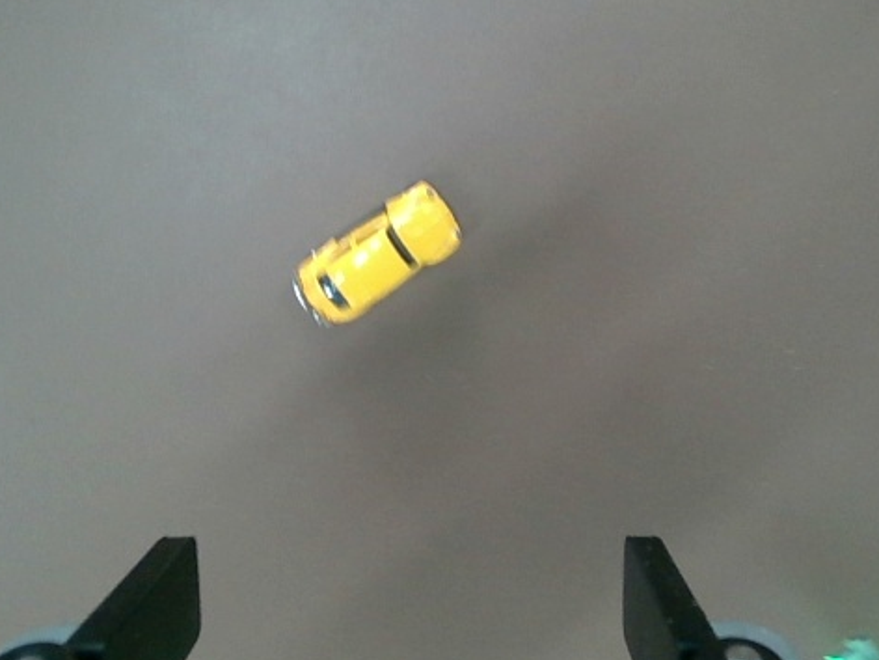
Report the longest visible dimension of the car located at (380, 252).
0.111 m
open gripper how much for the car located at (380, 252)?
0.048 m
